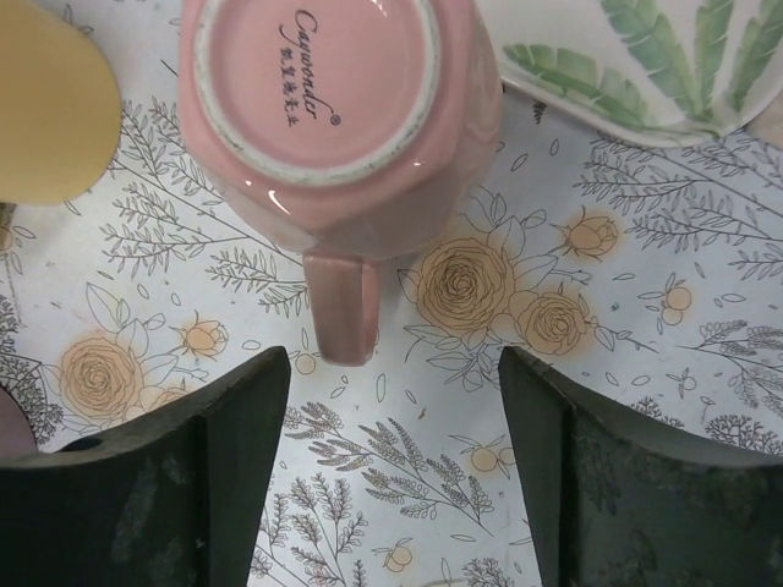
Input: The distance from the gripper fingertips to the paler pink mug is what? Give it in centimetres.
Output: about 8.0 centimeters
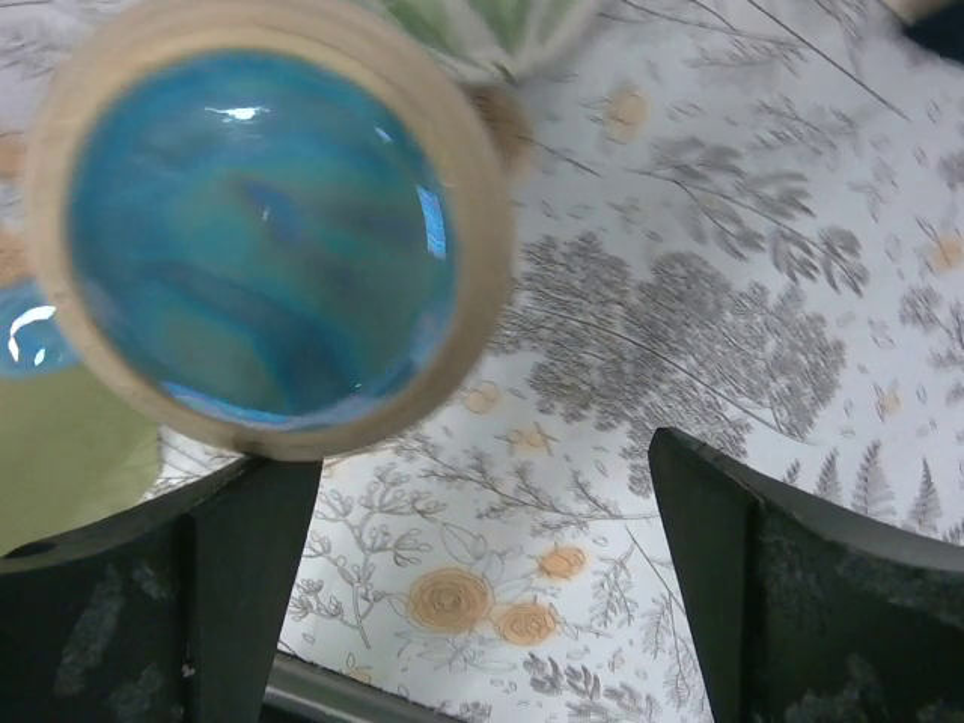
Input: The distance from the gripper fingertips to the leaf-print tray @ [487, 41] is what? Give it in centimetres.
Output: about 13.2 centimeters
